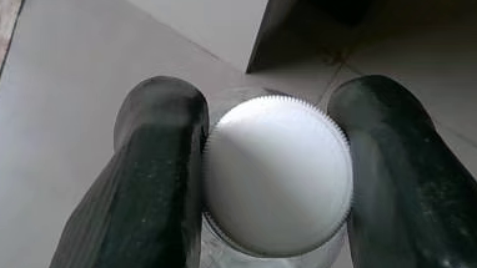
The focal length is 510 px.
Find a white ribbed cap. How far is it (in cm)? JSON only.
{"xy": [276, 156], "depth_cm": 8.4}
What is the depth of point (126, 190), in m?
0.06
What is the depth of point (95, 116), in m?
0.69
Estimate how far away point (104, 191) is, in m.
0.07
